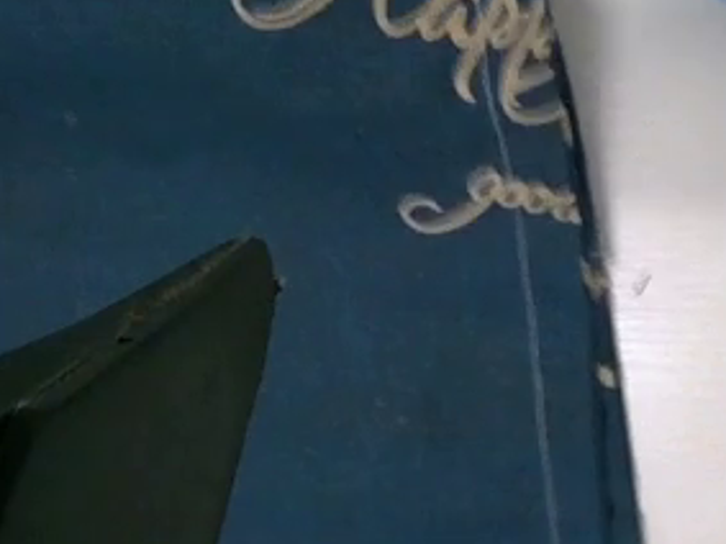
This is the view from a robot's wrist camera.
The spot at pixel [652, 514] is at a depth of 28 cm.
The offset in depth of the spot at pixel [447, 85] relative to the spot at pixel [139, 422] is 14 cm.
Ranking the spot at pixel [465, 542] and the spot at pixel [162, 506] by depth, the farther comes out as the spot at pixel [465, 542].
In camera coordinates, the spot at pixel [52, 322] has a depth of 32 cm.
Looking through the camera, the spot at pixel [357, 388] is about 30 cm away.
